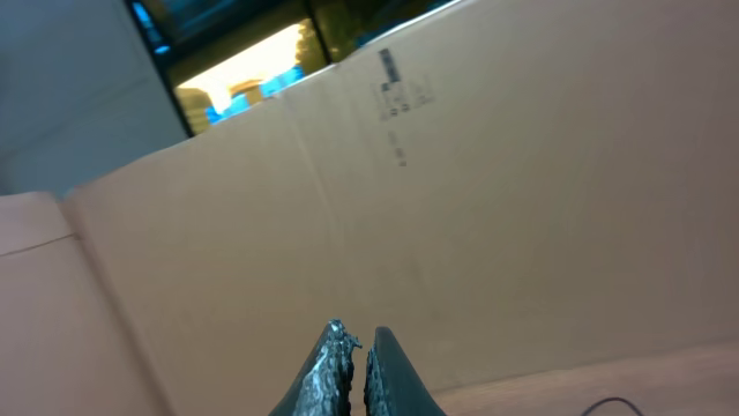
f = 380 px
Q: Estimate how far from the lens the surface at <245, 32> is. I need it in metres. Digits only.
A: 2.749
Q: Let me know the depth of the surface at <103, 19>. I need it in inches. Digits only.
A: 109.2
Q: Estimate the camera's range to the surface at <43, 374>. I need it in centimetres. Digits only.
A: 90.7
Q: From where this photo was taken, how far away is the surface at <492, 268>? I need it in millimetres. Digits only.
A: 766
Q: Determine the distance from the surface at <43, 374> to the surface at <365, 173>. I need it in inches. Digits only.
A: 36.6
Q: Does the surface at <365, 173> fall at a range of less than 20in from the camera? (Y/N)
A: N.
